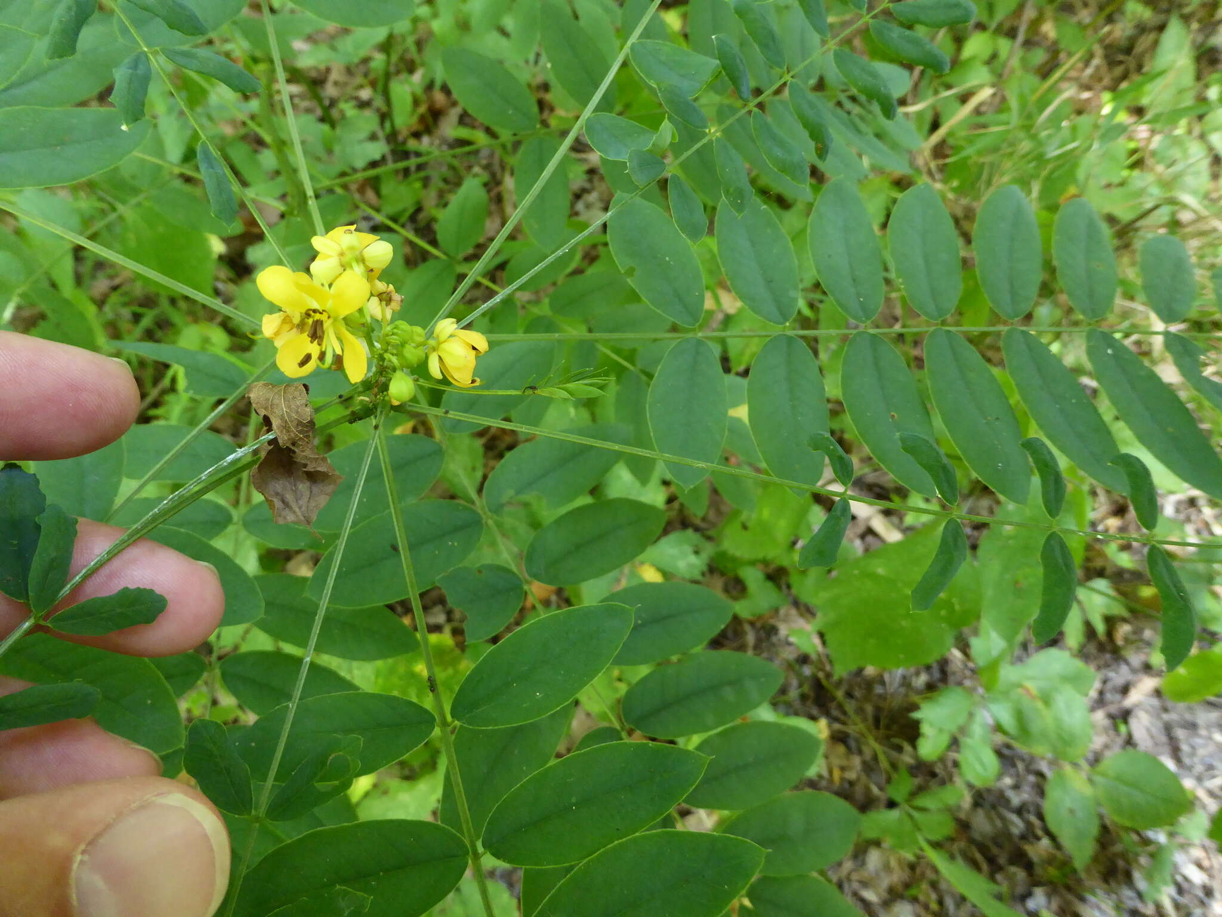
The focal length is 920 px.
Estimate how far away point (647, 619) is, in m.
0.165
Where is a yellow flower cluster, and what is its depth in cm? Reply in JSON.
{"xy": [351, 310], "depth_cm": 12.5}
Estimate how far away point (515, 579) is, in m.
0.164
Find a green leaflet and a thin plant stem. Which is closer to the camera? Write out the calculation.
Green leaflet: at (591, 801), depth ≈ 12.5 cm
Thin plant stem: at (632, 194), depth ≈ 15.4 cm
Compare the depths: 12.5 < 15.4
Closer: green leaflet
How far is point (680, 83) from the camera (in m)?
0.146
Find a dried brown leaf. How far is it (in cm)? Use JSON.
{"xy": [291, 455], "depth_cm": 13.6}
